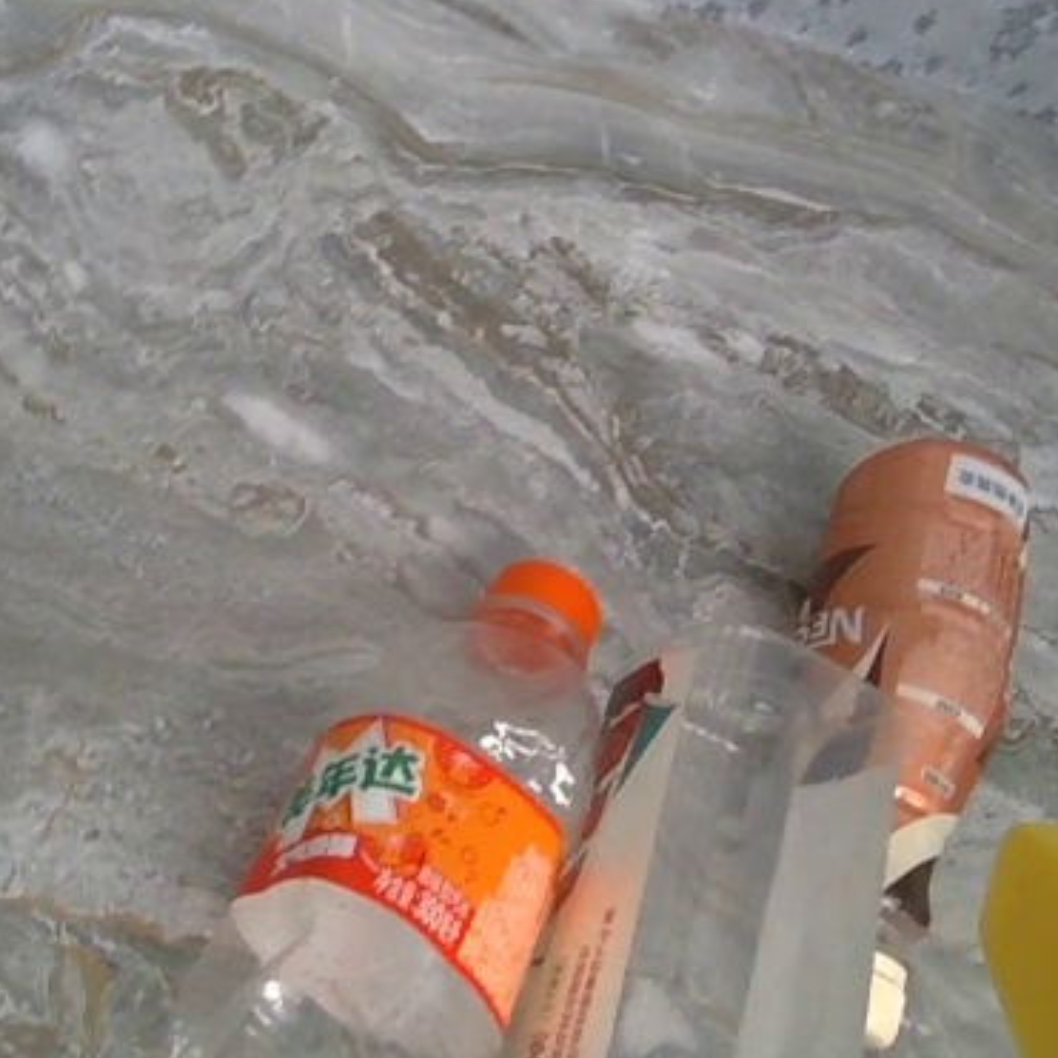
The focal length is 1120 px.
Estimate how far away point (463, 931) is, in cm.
20.8
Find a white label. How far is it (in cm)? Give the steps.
Location: (976, 480)
Edge pixels: (949, 469), (1028, 508)
Apparent span = √((1028 - 949)² + (508 - 469)²) = 88 px
Actual span ≈ 2.6 cm
Depth = focal length × actual span / apparent span = 1120 × 2.6 / 88 = 33.1 cm
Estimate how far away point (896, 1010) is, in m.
0.264
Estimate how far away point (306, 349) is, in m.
0.330
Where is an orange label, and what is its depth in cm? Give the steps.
Location: (406, 819)
Edge pixels: (296, 791), (545, 917)
Apparent span = √((545 - 296)² + (917 - 791)²) = 279 px
Actual span ≈ 5.7 cm
Depth = focal length × actual span / apparent span = 1120 × 5.7 / 279 = 22.9 cm
